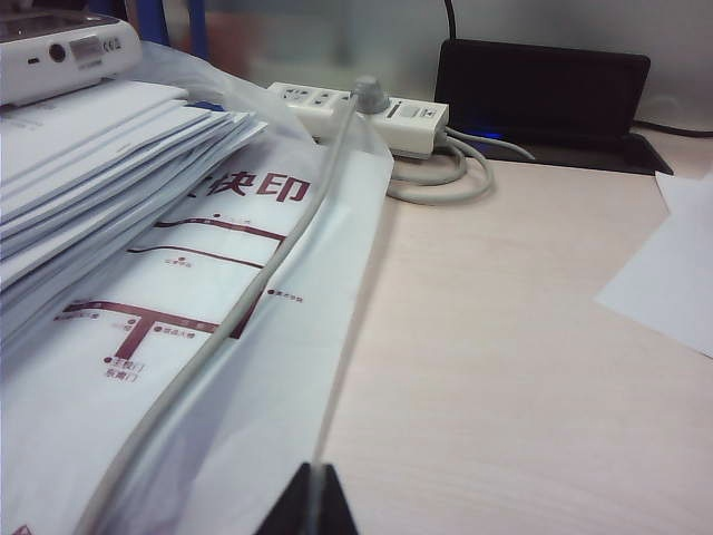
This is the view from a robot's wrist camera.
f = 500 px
Measured from the camera, the closer of the power strip @ (412,126) and the surface at (272,362) is the surface at (272,362).
The range from the camera to the surface at (477,244) is 15.4 inches.
The photo places the surface at (182,487) at a depth of 8.6 inches.
The surface at (276,382) is at a depth of 10.3 inches.
The surface at (191,453) sits 9.0 inches from the camera.
The distance from the camera to the surface at (9,88) is 14.1 inches.
Measured from the camera, the surface at (88,282) is 11.6 inches away.
